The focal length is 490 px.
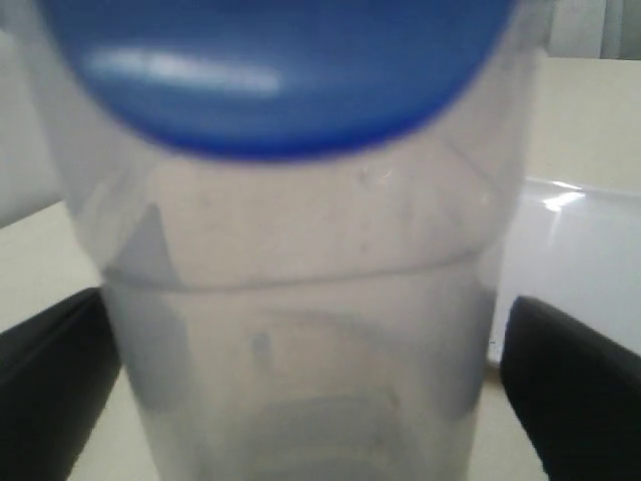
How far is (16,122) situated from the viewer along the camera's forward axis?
1.254 ft

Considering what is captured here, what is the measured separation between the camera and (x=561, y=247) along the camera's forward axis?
29.5cm

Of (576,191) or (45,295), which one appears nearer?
(45,295)

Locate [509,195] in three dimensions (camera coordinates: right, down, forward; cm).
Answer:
(13.8, -1.6, 35.8)

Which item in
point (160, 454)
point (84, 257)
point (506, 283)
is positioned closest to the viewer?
point (160, 454)

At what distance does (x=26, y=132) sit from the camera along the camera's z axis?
389 mm

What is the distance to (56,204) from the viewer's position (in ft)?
1.357

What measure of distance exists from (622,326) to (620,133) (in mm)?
297

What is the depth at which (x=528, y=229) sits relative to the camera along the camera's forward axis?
1.037 ft

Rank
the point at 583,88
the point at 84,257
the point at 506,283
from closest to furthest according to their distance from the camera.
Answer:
the point at 506,283
the point at 84,257
the point at 583,88

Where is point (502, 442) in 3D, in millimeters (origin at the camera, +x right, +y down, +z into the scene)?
(68, 83, 184)

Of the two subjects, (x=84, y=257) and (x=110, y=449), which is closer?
(x=110, y=449)

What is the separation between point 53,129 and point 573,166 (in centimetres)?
40.7

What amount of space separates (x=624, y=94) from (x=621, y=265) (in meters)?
0.390

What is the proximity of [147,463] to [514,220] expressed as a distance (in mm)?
256

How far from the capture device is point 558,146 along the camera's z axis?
44.3 cm

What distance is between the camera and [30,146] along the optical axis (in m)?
0.394

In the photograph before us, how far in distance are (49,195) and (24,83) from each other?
0.091 metres

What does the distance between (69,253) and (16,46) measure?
0.166 metres

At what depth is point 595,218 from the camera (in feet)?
1.057

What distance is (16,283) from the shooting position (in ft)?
1.012

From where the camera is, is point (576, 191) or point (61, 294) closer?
point (61, 294)

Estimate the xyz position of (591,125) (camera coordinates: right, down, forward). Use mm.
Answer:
(267, -90, 487)
